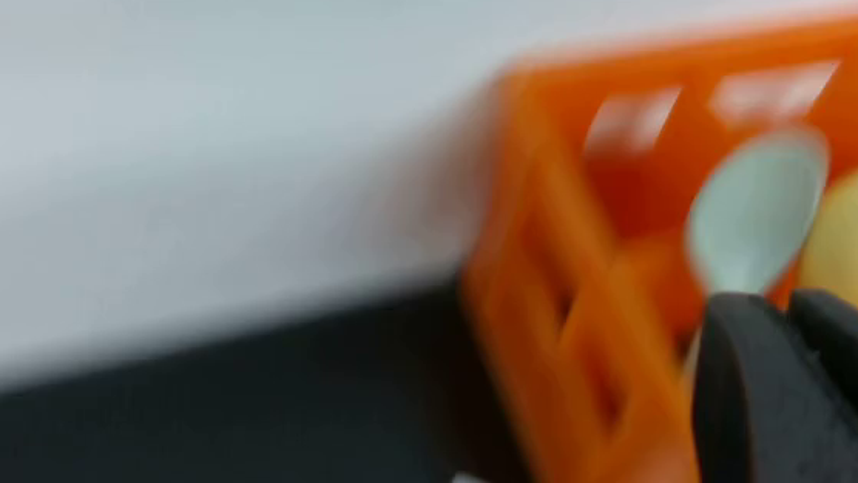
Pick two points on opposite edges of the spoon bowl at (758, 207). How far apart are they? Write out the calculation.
True size ≈ 3.3 cm
Edge pixels: (699, 189), (808, 233)
Size in the image = √((808 − 699)² + (233 − 189)²) = 118 px
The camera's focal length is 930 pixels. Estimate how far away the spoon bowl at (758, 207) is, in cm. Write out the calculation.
Distance = focal length × true size / size in the image = 930 × 3.3 / 118 = 26.0 cm
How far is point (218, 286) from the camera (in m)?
0.37
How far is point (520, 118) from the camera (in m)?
0.31
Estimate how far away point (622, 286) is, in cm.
27.3
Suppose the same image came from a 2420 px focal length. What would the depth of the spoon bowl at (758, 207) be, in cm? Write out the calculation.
Distance = focal length × true size / size in the image = 2420 × 3.3 / 118 = 67.7 cm
